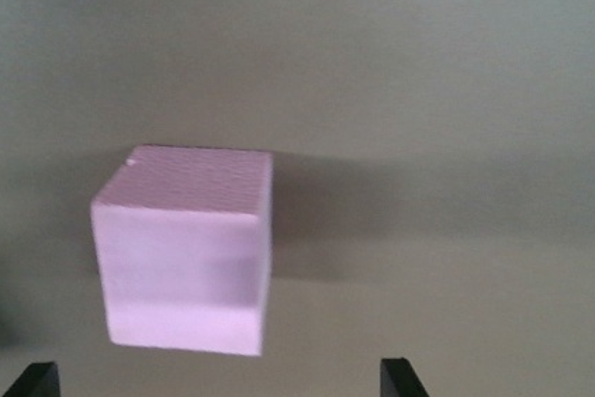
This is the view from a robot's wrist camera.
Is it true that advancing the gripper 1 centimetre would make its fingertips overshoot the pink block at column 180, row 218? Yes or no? No.
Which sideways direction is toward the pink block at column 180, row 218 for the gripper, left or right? Left.
